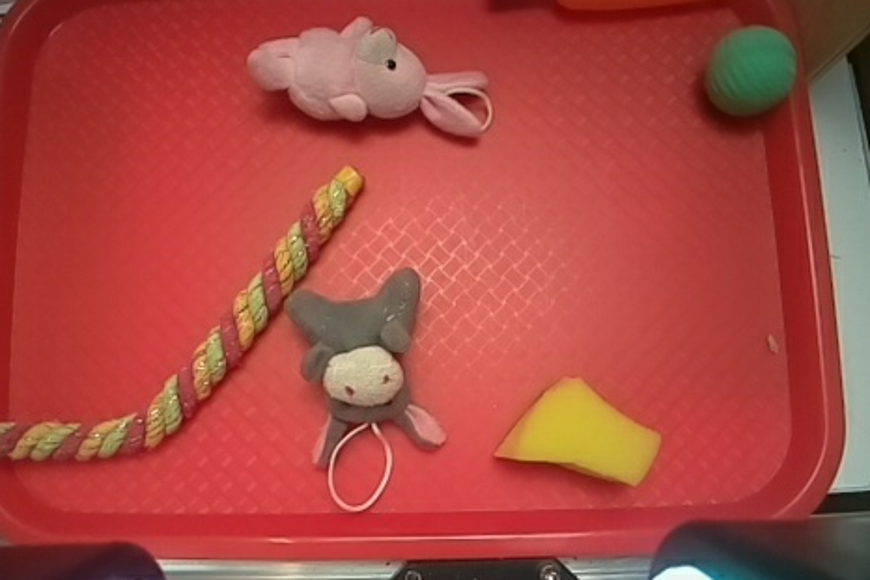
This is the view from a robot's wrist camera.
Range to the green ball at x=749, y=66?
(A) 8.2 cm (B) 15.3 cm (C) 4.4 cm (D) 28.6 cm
D
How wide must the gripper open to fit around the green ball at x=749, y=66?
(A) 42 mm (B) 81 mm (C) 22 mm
A
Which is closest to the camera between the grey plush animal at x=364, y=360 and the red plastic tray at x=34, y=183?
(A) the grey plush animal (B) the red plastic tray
A
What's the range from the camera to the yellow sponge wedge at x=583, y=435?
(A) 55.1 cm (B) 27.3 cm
B
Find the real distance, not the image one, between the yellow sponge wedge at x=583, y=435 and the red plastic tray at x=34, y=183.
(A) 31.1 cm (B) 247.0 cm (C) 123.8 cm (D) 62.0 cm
A
